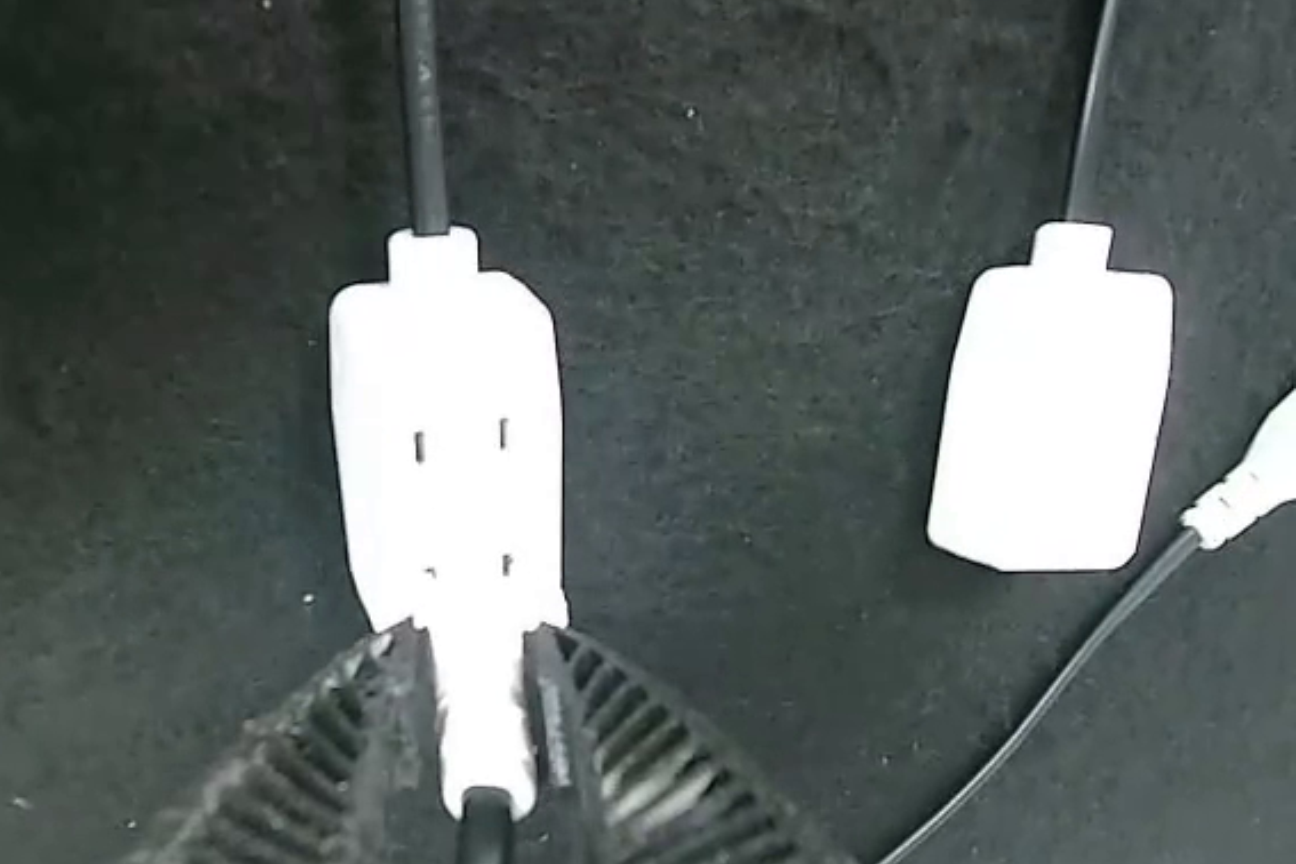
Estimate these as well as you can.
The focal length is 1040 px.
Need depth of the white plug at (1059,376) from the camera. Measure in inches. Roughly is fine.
Approx. 7 inches
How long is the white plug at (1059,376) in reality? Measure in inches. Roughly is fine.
Approx. 2 inches
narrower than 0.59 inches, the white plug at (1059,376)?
No
